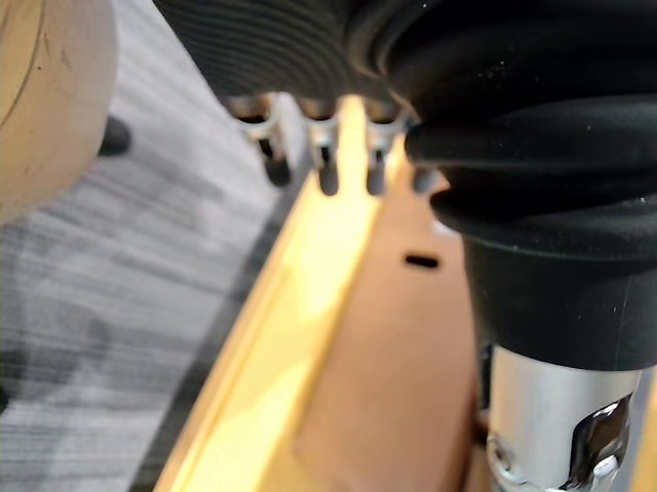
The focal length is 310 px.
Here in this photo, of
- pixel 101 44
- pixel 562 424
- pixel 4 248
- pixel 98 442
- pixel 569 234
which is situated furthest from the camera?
pixel 98 442

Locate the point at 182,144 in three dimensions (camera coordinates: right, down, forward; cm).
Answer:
(-27.0, -19.6, 54.0)

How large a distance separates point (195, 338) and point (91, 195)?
30.1 centimetres

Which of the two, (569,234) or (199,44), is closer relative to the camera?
(569,234)

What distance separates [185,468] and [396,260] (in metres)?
0.438

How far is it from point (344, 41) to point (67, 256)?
561 millimetres

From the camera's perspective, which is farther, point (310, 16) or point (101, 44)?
point (101, 44)

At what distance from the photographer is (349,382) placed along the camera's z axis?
0.507m

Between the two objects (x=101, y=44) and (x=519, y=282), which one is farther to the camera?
(x=101, y=44)

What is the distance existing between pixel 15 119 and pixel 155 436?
2.079 ft

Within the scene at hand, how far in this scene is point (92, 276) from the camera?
1.577ft

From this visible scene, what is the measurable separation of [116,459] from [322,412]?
365 mm

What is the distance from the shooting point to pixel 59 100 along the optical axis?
127 mm

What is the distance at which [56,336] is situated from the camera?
1.509ft

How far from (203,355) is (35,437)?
10.04 inches

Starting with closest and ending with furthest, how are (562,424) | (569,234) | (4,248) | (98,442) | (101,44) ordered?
(569,234) → (562,424) → (101,44) → (4,248) → (98,442)

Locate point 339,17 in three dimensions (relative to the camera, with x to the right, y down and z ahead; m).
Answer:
(0.000, -0.047, 0.061)

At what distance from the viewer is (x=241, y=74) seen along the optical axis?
0.290 feet

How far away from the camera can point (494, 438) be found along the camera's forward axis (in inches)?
3.50

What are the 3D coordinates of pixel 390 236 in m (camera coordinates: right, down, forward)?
(0.096, -0.038, 0.564)

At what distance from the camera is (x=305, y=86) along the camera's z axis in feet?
0.300

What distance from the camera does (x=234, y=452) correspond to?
0.476m

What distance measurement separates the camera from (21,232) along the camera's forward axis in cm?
41.9
